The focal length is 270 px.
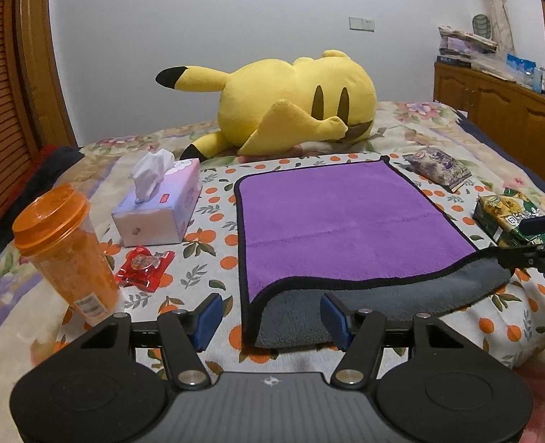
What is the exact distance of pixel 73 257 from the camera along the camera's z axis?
173 millimetres

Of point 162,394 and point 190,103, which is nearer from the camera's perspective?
point 162,394

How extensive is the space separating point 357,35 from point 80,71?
1763mm

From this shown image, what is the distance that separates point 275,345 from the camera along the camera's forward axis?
0.622ft

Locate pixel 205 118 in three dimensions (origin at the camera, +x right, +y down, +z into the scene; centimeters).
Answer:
(-41.5, -64.3, 154.1)

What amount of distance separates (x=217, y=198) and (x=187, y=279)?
0.554ft

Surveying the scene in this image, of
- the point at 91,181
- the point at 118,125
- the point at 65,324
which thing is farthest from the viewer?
the point at 118,125

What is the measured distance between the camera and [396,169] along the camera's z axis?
0.45 metres

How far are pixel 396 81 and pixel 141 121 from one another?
169.6 centimetres

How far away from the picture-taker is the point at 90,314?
0.20m

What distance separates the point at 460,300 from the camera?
0.20 meters

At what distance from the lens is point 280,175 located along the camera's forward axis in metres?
0.45

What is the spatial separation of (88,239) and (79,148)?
769mm

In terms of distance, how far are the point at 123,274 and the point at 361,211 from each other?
1.028 ft

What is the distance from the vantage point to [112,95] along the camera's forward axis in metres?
1.33

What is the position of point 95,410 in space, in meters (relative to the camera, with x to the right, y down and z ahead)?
(-0.039, 0.041, 0.037)

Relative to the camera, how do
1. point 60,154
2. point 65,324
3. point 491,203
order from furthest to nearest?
point 60,154 → point 491,203 → point 65,324

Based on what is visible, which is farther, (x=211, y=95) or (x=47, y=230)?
(x=211, y=95)

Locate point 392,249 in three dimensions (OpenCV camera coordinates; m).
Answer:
(0.138, 0.031, 0.285)

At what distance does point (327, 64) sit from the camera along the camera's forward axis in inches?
21.32

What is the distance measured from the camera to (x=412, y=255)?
0.27 meters

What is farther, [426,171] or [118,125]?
[118,125]

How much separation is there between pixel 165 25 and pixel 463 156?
160.1 centimetres
